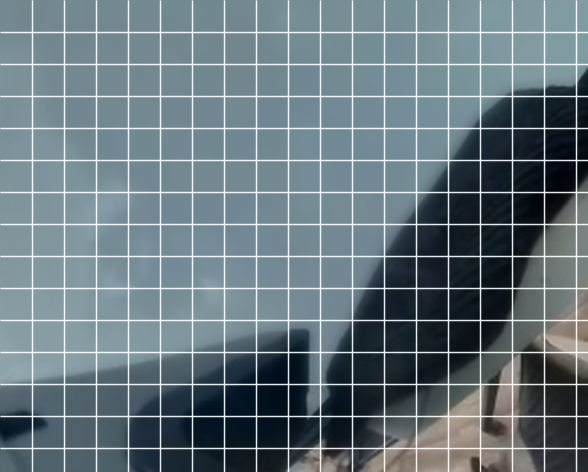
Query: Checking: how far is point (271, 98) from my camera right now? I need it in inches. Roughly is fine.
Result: Around 4 inches.
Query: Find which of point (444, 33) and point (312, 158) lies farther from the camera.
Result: Point (312, 158).
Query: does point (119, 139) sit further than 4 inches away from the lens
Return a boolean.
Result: True
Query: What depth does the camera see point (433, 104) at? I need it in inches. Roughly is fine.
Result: Around 3 inches.
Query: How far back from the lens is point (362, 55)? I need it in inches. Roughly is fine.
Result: Around 3 inches.
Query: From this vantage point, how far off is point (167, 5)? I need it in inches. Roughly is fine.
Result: Around 4 inches.
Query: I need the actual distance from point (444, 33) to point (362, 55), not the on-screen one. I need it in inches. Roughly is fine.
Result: Around 1 inch.
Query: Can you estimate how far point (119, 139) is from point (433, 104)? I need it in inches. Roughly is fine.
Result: Around 4 inches.
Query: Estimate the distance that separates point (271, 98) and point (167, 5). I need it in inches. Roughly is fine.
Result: Around 2 inches.
